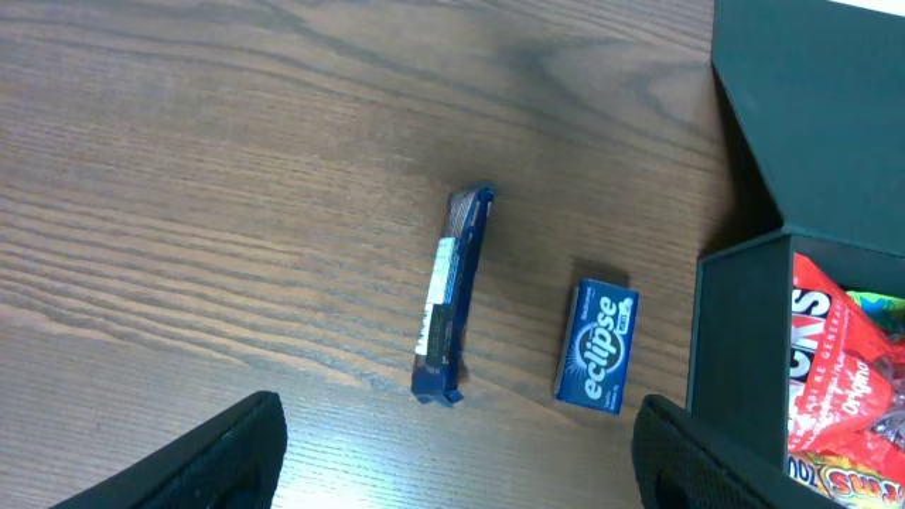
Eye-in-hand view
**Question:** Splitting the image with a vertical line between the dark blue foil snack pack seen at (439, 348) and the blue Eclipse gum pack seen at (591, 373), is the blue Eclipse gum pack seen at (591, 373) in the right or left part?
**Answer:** right

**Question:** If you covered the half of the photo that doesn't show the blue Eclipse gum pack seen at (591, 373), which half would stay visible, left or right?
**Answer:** right

